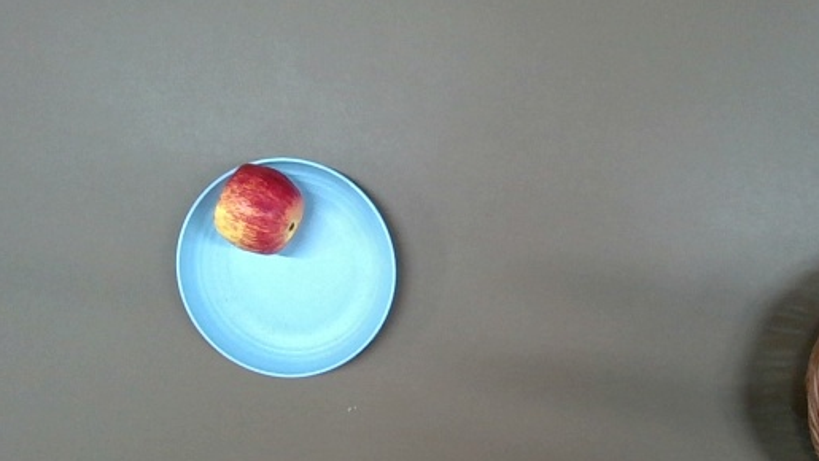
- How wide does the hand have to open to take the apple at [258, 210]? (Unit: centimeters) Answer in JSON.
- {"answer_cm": 6.7}
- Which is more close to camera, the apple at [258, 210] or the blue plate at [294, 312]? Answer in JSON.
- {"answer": "apple"}
